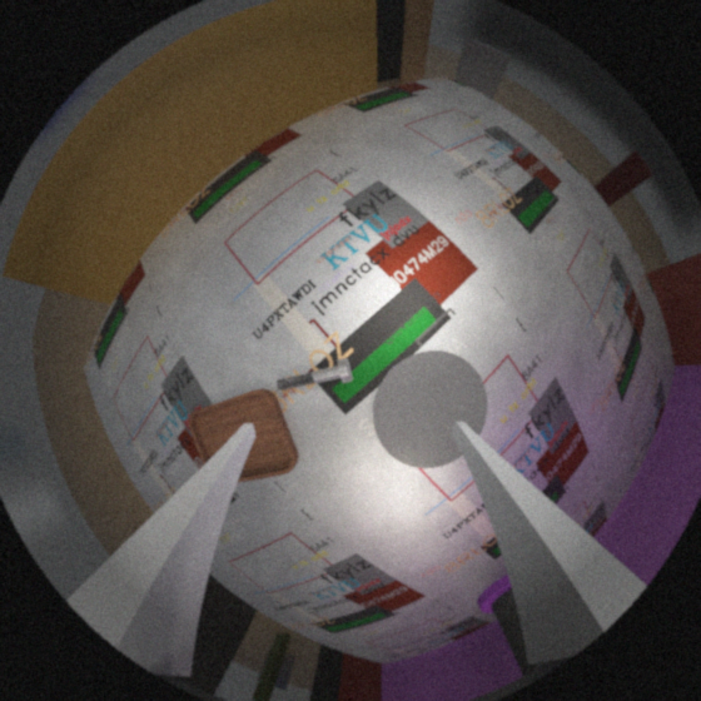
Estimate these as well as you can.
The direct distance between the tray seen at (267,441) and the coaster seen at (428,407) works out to 144 mm.
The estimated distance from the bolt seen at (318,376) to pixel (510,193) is 304 mm.
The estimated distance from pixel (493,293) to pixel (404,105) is 322 mm.
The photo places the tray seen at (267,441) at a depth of 193 mm.
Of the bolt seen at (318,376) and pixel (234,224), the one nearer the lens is the bolt seen at (318,376).
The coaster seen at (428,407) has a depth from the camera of 185 mm.
